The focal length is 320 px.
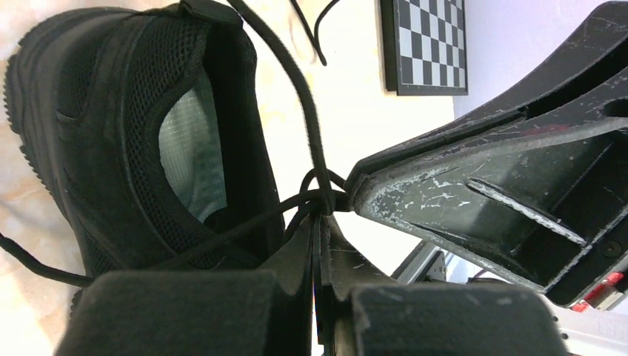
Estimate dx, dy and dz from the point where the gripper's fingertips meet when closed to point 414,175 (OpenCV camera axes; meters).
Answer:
(0.028, -0.020, -0.054)

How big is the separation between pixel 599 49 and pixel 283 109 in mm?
219

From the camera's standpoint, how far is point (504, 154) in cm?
10.0

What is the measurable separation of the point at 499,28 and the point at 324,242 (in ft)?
2.219

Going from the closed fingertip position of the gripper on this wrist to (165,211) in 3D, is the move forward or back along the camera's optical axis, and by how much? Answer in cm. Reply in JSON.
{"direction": "back", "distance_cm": 2.9}

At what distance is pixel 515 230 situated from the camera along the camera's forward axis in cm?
12.0

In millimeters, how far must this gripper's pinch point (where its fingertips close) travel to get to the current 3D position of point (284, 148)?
150

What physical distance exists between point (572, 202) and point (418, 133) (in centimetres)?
41.0

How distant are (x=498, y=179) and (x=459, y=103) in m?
0.616

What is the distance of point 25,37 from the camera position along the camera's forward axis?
0.467ft

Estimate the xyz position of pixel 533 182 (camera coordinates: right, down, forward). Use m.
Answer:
(0.074, 0.002, 0.109)

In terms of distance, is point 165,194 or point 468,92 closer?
point 165,194

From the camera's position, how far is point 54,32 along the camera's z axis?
13.2cm

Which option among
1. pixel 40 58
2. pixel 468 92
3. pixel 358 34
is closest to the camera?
pixel 40 58

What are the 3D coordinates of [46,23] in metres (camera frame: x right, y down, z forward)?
(-0.120, -0.068, 0.139)

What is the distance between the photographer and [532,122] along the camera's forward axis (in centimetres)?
9.9

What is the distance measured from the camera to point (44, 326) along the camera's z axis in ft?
0.534

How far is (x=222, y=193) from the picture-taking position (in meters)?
0.185

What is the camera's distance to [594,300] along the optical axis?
0.109 meters

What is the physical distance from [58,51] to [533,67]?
0.697 metres

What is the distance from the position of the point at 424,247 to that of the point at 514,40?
16.63 inches

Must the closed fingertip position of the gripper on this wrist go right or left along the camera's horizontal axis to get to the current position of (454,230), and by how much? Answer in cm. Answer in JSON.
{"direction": "right", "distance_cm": 4.7}

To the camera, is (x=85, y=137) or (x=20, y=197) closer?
(x=85, y=137)

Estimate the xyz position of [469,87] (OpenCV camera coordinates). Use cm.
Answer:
(31.3, -18.9, 66.1)

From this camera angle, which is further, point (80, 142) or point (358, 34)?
point (358, 34)

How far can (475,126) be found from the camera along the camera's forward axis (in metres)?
0.107

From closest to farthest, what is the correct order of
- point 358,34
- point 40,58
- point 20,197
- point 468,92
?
point 40,58 < point 20,197 < point 358,34 < point 468,92
